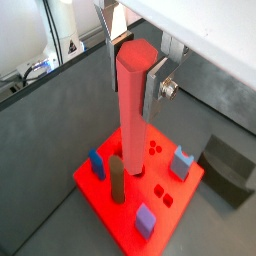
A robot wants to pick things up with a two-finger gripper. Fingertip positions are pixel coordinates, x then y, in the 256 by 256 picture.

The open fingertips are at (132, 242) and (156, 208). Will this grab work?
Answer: Yes

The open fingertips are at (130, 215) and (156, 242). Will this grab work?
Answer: Yes

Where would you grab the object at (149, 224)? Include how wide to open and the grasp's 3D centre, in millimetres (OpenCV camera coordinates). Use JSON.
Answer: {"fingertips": [[135, 236], [153, 212]], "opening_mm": 51, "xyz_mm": [38, 139, 303]}

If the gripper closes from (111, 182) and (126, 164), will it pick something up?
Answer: No

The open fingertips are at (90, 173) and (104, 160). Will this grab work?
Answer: Yes

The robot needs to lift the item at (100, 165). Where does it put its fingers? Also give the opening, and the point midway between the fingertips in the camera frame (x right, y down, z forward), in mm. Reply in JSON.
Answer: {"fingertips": [[91, 174], [103, 160]], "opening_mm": 39, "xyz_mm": [-64, 66, 366]}

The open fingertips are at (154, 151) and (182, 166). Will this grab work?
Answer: No

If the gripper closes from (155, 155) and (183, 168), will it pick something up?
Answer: No

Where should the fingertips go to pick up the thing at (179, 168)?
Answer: [[167, 162], [193, 168]]

